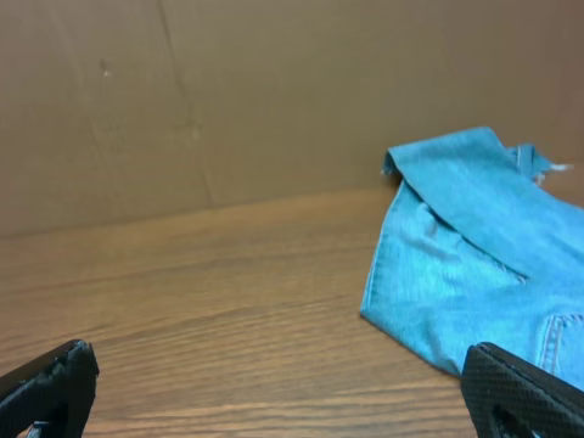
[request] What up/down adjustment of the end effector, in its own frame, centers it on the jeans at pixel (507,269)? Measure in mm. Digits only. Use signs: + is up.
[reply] -159
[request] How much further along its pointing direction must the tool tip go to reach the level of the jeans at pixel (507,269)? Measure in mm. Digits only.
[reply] 297
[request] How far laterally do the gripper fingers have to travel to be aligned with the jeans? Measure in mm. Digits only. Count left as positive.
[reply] -248
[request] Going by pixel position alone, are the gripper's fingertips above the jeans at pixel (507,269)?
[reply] no
